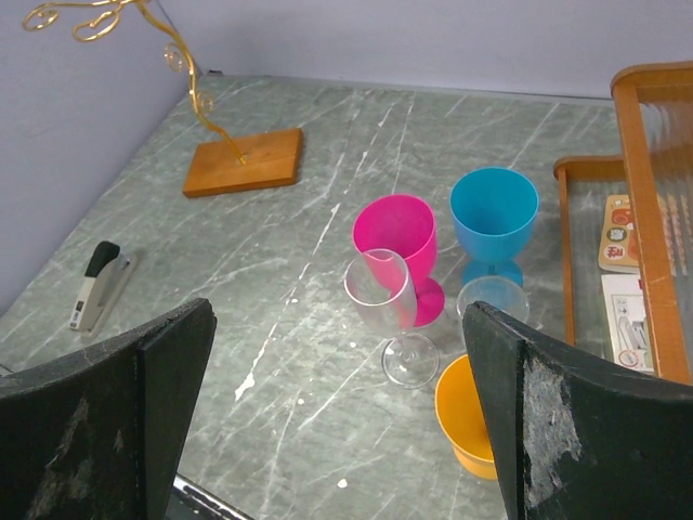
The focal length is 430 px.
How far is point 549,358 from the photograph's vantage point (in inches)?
3.64

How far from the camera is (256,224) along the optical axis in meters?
0.698

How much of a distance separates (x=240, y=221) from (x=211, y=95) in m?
0.392

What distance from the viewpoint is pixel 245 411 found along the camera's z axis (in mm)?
535

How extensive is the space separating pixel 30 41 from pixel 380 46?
58.8 cm

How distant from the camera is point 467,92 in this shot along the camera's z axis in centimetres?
73.9

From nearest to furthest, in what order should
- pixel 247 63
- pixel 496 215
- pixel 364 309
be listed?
pixel 364 309
pixel 496 215
pixel 247 63

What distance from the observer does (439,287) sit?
0.558m

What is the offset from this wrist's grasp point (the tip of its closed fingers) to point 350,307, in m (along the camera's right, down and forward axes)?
(-0.003, 0.051, 0.426)

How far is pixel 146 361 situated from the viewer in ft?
0.322

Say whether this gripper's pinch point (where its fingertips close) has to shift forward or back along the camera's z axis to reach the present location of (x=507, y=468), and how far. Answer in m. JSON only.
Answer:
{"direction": "back", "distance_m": 0.038}

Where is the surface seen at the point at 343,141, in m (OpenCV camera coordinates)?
(-0.019, -0.204, 0.752)

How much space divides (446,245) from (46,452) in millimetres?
555

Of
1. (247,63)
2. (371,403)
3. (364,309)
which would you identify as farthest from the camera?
(247,63)

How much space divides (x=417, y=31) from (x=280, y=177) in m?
0.333

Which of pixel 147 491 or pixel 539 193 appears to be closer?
pixel 147 491

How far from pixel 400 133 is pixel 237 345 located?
43.3 centimetres

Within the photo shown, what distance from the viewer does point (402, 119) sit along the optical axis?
744 millimetres

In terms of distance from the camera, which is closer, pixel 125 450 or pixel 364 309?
pixel 125 450

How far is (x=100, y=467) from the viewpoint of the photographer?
80 mm

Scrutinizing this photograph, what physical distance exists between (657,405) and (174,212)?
79.8 centimetres

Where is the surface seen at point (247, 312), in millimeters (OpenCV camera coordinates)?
(-154, 80, 612)

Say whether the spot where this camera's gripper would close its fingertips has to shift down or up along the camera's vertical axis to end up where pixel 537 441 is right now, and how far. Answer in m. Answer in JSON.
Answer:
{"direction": "down", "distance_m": 0.025}

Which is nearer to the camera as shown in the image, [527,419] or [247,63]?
[527,419]

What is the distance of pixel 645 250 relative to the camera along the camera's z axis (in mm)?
359

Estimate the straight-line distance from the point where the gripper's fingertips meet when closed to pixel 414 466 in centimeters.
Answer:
37.7

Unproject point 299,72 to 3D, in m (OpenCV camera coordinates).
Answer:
(-0.116, -0.388, 0.889)
